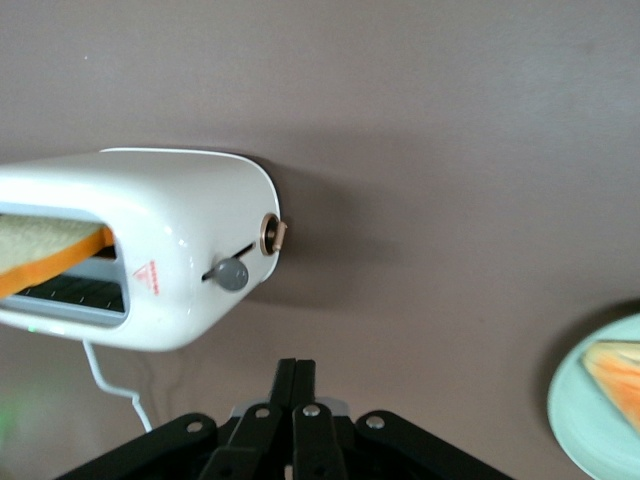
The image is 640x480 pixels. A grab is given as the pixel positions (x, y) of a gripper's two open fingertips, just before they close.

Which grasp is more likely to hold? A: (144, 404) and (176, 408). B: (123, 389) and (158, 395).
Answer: B

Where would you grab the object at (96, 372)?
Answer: [[127, 388], [147, 392]]

